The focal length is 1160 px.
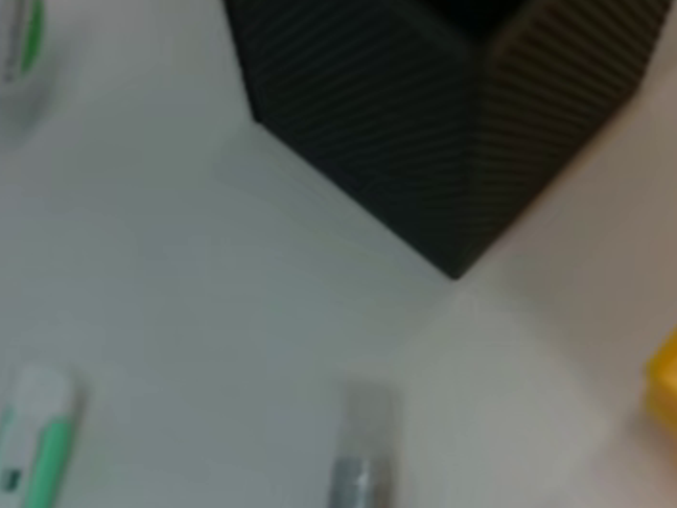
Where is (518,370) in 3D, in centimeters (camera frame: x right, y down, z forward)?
(4.3, 2.8, 27.8)

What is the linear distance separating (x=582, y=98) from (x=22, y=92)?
0.487 feet

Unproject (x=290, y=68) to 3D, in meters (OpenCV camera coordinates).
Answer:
(-0.011, -0.041, 0.261)

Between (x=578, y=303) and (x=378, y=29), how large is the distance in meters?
0.100

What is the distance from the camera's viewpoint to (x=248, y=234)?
296mm

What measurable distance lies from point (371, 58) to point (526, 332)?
0.088 m

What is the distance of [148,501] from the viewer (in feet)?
0.886

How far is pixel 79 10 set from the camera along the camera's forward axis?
32.4 cm

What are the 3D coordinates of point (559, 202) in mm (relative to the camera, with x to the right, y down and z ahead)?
(55, -13, 294)

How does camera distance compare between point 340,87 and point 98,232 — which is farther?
point 98,232

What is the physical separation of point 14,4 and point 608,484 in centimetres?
18.1

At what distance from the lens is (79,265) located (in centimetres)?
29.5

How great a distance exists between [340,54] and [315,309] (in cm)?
7.4

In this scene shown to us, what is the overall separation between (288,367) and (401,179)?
0.055m

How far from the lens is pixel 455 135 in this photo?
0.742 feet

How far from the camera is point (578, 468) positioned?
0.269 m

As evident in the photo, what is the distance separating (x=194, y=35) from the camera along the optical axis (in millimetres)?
319

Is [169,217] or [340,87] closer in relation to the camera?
[340,87]

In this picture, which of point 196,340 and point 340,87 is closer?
point 340,87

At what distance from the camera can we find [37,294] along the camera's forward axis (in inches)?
11.51

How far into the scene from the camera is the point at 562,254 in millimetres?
289
